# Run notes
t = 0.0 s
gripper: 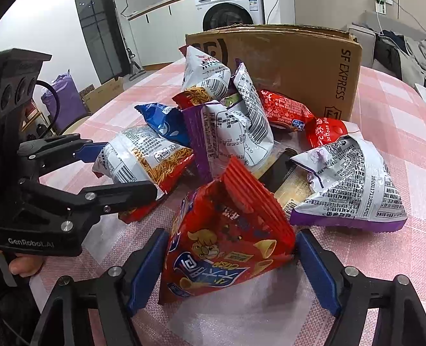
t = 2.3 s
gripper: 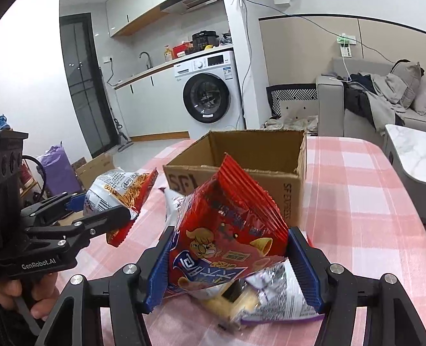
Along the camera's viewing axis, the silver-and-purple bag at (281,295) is 16.2 centimetres out.
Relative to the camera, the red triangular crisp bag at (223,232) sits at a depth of 8.9 centimetres.
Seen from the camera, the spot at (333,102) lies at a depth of 137.6 centimetres.
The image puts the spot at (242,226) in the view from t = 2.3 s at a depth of 8.9 centimetres.
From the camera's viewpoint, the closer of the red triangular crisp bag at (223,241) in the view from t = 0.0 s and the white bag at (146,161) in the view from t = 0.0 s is the red triangular crisp bag.
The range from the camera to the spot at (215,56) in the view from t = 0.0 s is 23.0 centimetres.
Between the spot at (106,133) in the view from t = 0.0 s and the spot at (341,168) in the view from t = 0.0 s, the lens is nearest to the spot at (341,168) in the view from t = 0.0 s.
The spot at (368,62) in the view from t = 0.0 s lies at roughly 103.3 centimetres from the camera.
